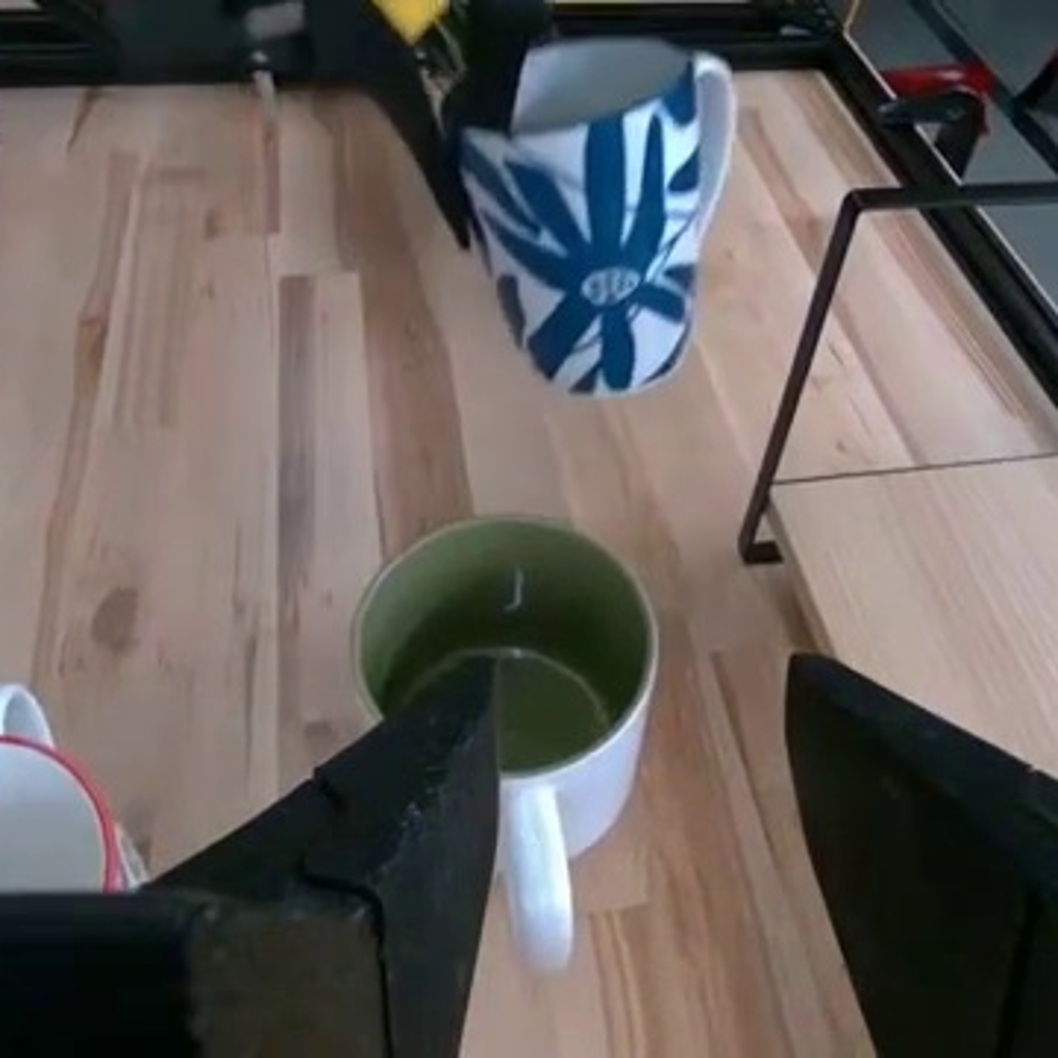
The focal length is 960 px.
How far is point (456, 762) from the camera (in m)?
0.077
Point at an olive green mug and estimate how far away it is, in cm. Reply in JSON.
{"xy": [506, 592], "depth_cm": 34.9}
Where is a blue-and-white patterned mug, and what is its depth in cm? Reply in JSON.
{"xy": [592, 189], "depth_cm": 30.0}
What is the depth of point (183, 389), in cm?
47.3
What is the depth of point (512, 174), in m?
0.303
